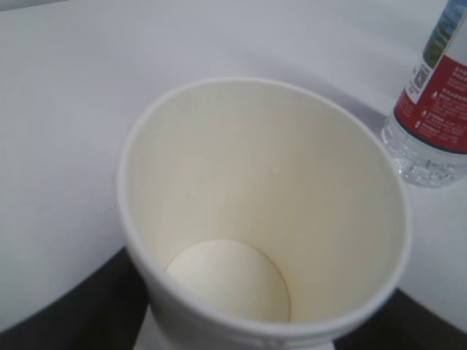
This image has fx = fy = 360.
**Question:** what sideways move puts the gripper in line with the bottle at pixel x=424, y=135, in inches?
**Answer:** Looks like 4.5 in right.

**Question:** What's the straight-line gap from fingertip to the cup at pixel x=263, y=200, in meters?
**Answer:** The fingertips are 0.028 m from the cup at pixel x=263, y=200.

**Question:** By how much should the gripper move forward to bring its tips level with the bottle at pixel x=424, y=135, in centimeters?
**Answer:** 11.4 cm.

